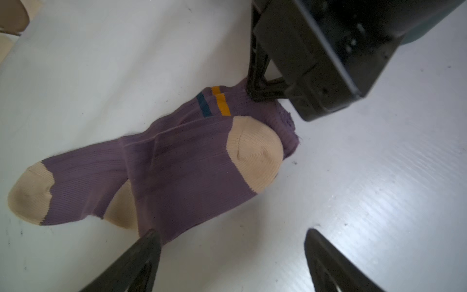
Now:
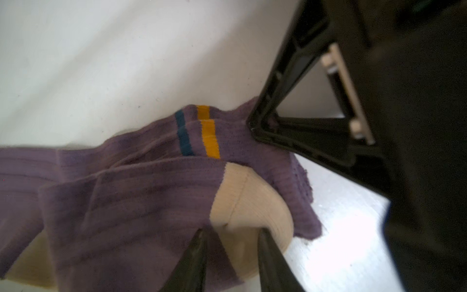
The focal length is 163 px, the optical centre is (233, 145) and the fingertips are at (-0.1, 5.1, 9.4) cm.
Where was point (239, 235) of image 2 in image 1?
[247, 160]
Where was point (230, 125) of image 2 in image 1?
[235, 94]
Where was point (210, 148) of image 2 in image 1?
[223, 111]
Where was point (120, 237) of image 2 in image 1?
[173, 174]
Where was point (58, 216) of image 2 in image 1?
[136, 162]
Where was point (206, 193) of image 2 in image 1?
[222, 137]
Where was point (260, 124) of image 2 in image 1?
[254, 87]
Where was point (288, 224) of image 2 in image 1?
[278, 144]
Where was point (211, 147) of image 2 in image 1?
[224, 110]
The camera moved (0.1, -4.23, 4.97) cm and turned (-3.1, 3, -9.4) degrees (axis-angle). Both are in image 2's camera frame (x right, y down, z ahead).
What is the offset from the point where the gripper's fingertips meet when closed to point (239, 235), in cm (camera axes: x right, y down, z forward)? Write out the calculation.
Same point in image 1: (247, 160)
Lens distortion: small
Corrected for the turn = (247, 160) rotated by (3.1, -3, 9.4) degrees = (237, 153)
Disparity in y = 153 − 235 = -82 px
Pixels from centre = 153 − 145 = 8 px
Depth = (focal length × move down − pixels from centre × move ahead) ÷ disparity = (163 × (-4.23) − 8 × 4.97) ÷ (-82) = (-689.49 − 39.76) ÷ (-82) = -729.25 ÷ (-82) = 8.9 cm
Right of the camera ≈ 0.3 cm
Down from the camera ≈ 4.6 cm
Offset = (right, down, depth) − fingertips = (0.3, 4.6, 8.9) − (-0.1, 5.1, 9.4) = (0.4, -0.5, -0.5) cm
Would the fingertips close on that exact spot? yes
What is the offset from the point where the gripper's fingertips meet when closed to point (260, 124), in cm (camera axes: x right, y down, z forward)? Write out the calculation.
Same point in image 1: (254, 87)
Lens distortion: small, but non-square pixels can throw off triangulation
Depth by eye ≈ 9.5 cm
Right of the camera = (x − centre x) × depth ÷ focal length = (260 − 233) × 9.5 ÷ 163 = 1.6 cm
Down from the camera = (y − centre y) × depth ÷ focal length = (124 − 145) × 9.5 ÷ 163 = -1.2 cm
Offset = (right, down, depth) − fingertips = (1.6, -1.2, 9.5) − (-0.1, 5.1, 9.4) = (1.7, -6.3, 0.1) cm
Would the fingertips close on that exact spot? no
